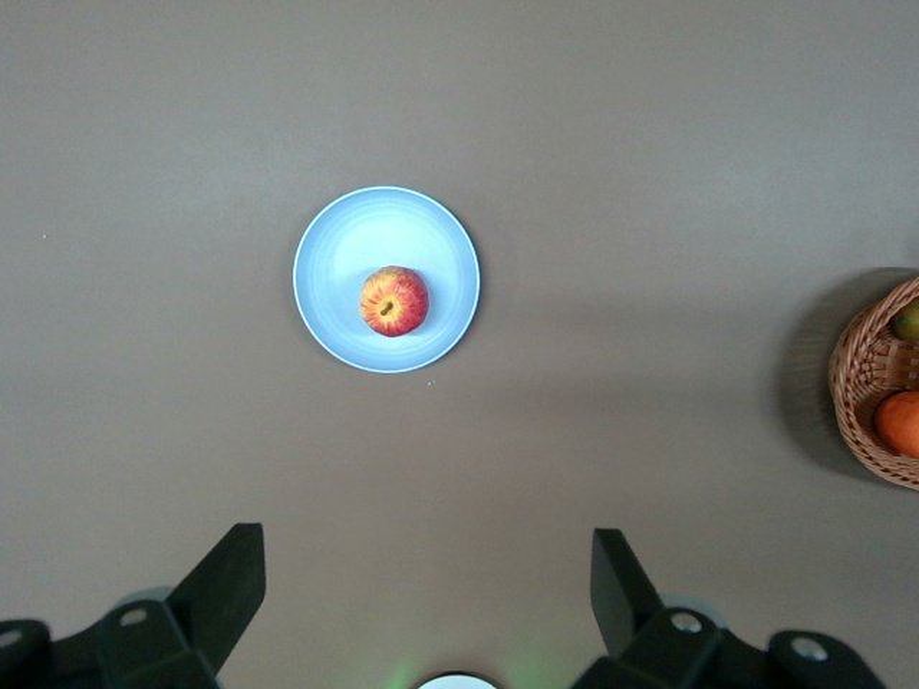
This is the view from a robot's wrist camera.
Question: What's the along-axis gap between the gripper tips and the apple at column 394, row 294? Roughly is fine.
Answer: Approximately 40 cm

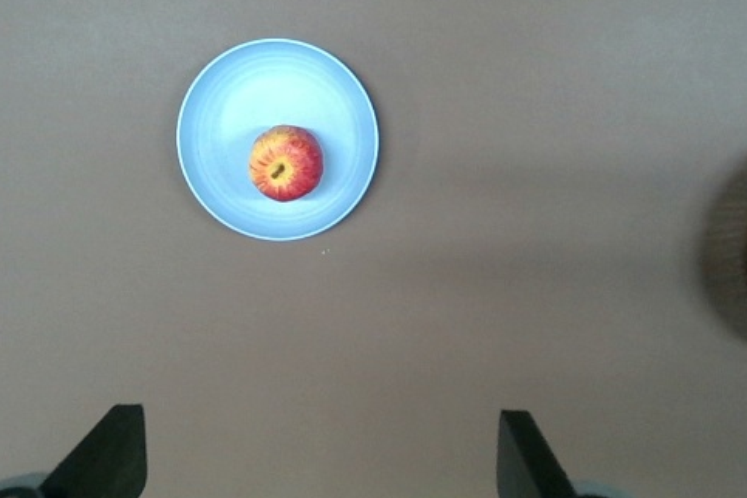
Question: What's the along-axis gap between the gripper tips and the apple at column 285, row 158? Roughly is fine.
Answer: Approximately 40 cm

